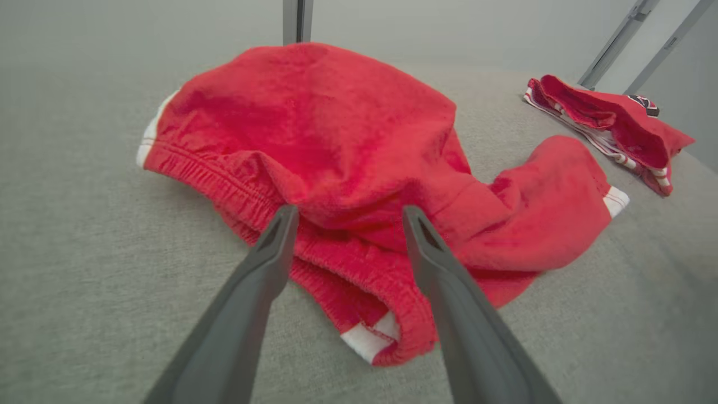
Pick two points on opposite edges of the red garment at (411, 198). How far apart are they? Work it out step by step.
Actual size ≈ 22.4 cm
Opposite edges: (243, 53), (520, 292)
Size in the image = √((520 - 243)² + (292 - 53)²) = 366 px
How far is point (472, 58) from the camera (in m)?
0.80
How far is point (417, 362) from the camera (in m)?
0.14
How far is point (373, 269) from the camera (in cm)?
13.5
